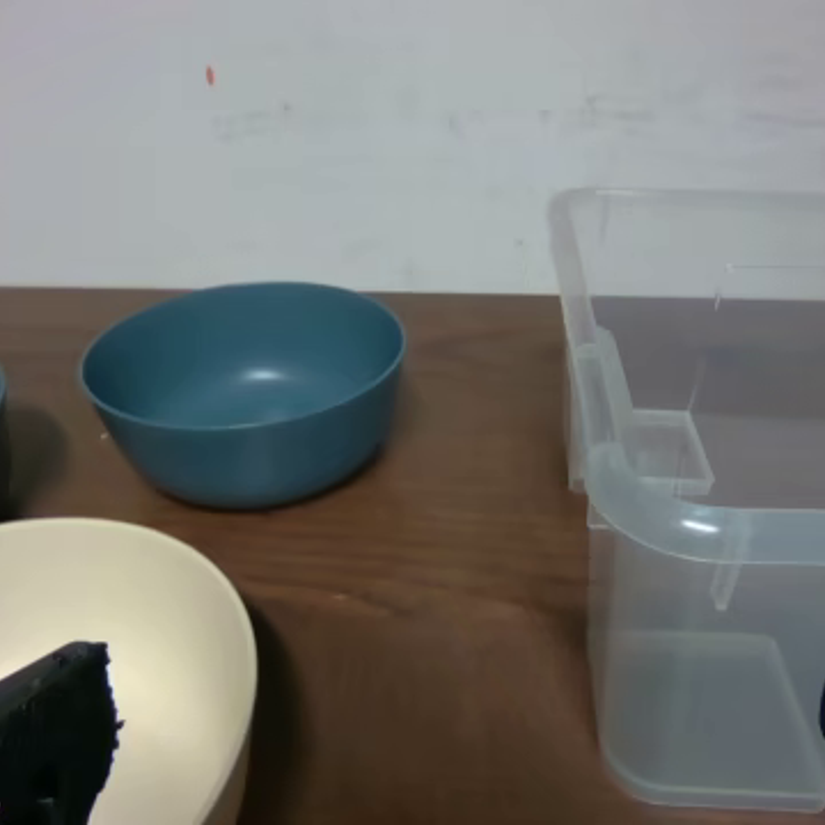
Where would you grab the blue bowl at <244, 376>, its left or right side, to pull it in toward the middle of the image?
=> Right.
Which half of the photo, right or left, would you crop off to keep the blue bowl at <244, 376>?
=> Right.
